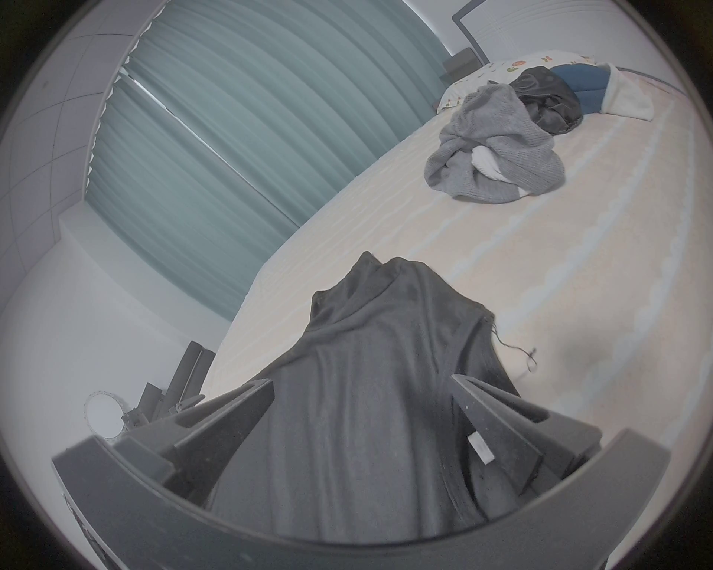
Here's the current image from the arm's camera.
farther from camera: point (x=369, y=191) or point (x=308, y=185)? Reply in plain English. Measured from the camera, the farther of point (x=369, y=191) and point (x=308, y=185) is point (x=308, y=185).
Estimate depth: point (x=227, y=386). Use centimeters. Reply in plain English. The z-distance from the camera to point (x=227, y=386) is 43.0 cm.
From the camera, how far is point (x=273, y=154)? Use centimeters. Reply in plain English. The depth at point (x=273, y=154) is 110.8 cm.
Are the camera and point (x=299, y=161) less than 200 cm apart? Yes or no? Yes.
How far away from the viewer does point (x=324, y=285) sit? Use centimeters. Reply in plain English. From the viewpoint of this photo, point (x=324, y=285) is 37.3 cm away.
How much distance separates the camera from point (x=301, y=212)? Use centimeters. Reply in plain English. Measured from the camera, point (x=301, y=212) is 139.6 cm away.
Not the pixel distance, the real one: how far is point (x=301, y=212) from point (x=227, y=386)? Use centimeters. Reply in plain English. The straight-line distance between point (x=301, y=212) and point (x=227, y=386) is 128.6 cm.
